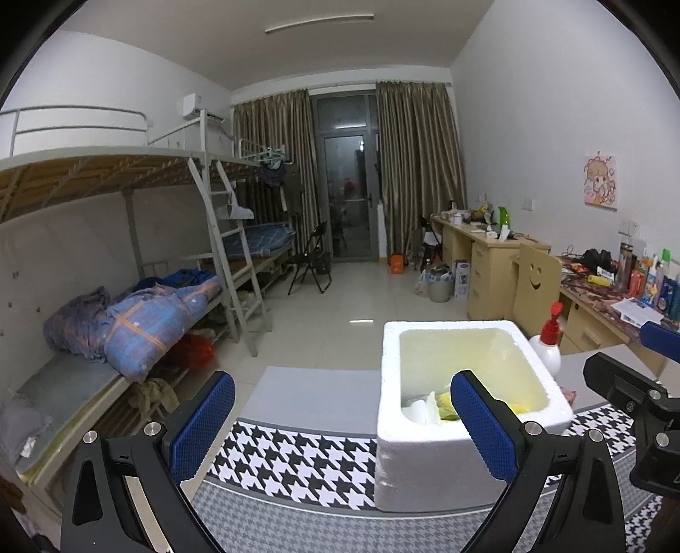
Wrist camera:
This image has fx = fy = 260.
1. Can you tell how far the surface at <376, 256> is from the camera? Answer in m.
It's about 3.907 metres away.
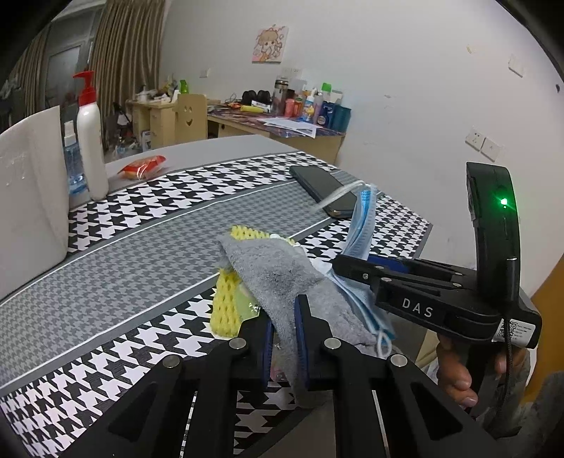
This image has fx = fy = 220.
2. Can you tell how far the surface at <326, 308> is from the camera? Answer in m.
It's about 0.120 metres away.
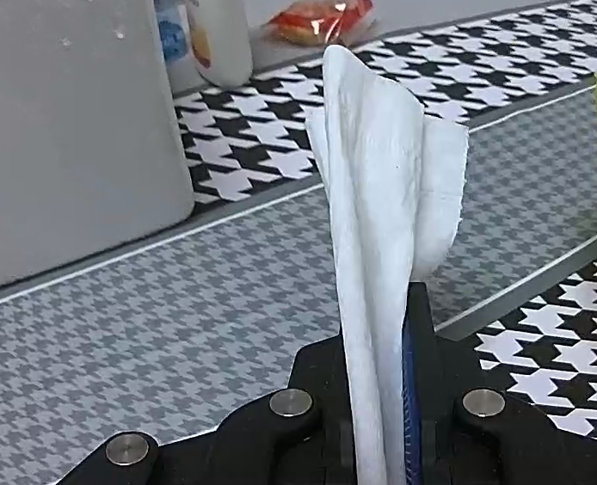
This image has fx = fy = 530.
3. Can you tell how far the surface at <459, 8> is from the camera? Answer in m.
It's about 0.421 metres away.
